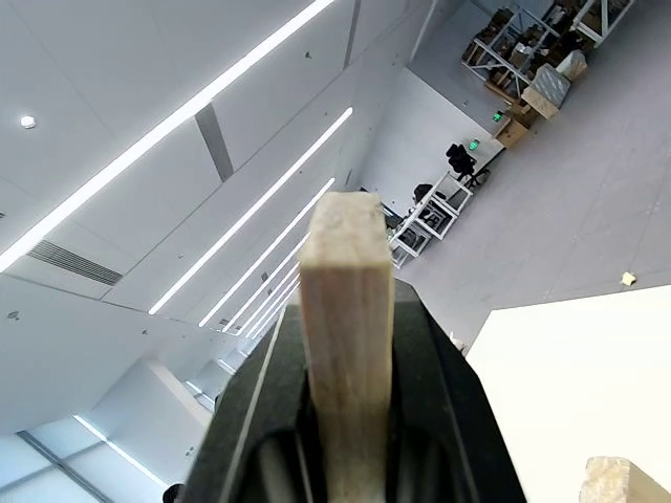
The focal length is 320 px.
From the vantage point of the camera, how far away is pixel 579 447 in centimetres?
38.8

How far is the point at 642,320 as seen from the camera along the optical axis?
0.428 meters

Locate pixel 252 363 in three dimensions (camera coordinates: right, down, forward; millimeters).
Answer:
(-20, 20, 65)

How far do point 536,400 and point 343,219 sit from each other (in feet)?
1.854

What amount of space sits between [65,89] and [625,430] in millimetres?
2312

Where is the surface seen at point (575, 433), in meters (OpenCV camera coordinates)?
(0.291, 0.213, 0.406)

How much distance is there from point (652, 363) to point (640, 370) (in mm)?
16

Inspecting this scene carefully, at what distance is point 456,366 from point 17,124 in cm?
220.0

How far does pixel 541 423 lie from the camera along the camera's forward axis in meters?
0.460

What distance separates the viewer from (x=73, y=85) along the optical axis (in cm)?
155.4

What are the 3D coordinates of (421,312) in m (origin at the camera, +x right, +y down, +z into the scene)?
(0.018, 0.011, 0.075)

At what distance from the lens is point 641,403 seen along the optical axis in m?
0.358

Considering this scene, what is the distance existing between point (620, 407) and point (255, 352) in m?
0.489

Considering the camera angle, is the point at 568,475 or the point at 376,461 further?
the point at 568,475

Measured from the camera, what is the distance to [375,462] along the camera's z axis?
6.6 cm

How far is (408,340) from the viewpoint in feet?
0.226

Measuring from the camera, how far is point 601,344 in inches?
18.15

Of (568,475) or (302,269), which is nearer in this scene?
(302,269)

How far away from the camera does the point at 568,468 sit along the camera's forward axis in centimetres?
38.2
